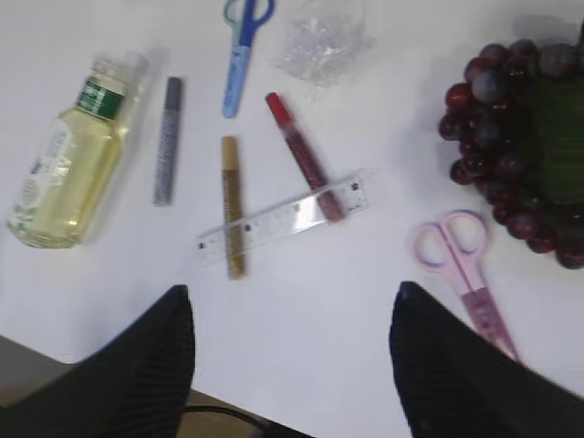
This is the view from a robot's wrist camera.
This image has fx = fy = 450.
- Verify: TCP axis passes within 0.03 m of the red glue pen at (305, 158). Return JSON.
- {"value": false}
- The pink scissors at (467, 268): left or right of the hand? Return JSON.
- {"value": "right"}
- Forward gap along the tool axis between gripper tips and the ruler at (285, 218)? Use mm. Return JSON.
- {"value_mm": 233}
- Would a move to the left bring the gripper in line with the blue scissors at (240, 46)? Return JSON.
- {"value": true}
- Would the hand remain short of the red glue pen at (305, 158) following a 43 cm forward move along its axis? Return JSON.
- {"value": false}
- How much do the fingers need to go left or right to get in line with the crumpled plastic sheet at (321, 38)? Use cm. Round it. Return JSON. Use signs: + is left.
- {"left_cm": -3}
